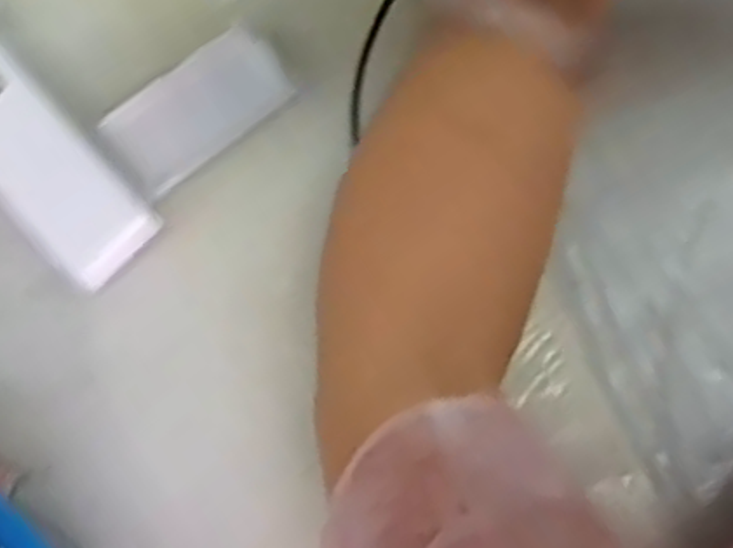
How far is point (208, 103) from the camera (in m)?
0.39
